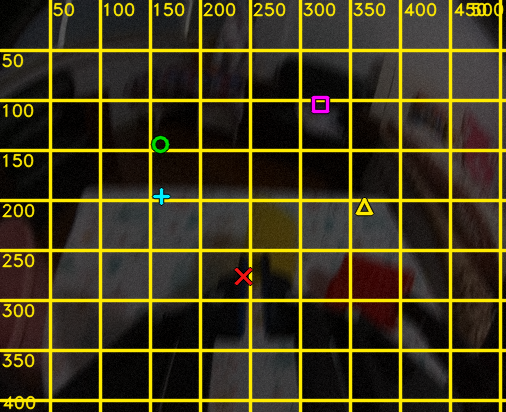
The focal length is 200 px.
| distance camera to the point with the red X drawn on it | 10 cm |
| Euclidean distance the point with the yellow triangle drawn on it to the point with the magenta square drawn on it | 136 cm |
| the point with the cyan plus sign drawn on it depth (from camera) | 24 cm |
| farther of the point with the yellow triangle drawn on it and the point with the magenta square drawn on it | the point with the magenta square drawn on it |
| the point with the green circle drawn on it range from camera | 135 cm |
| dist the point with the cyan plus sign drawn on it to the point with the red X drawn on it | 19 cm |
